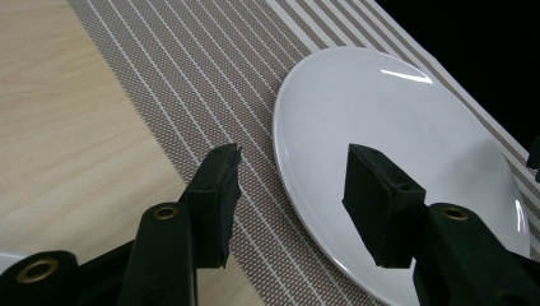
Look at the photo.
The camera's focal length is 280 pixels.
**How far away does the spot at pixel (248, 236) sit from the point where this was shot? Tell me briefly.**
That's 0.149m.

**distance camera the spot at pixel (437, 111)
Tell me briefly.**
Depth: 0.245m.

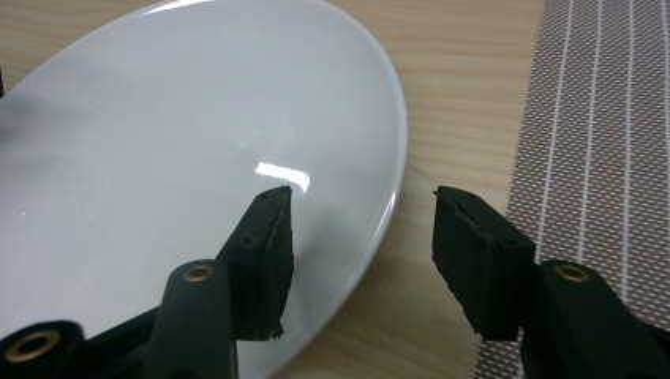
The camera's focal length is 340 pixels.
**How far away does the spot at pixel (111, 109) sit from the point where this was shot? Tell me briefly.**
That's 0.180m.

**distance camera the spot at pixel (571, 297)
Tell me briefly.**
Depth: 0.062m.

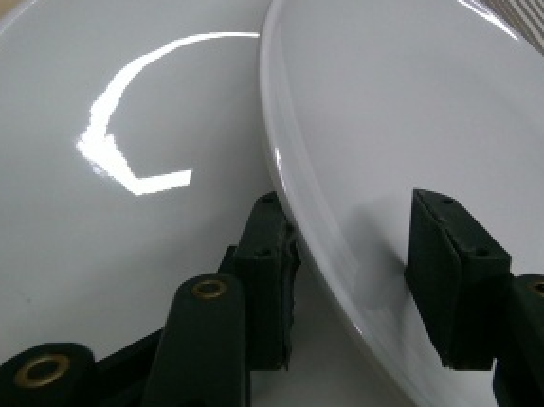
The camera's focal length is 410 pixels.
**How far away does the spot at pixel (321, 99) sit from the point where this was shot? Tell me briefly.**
That's 0.126m.

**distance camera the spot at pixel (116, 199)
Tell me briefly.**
Depth: 0.113m.

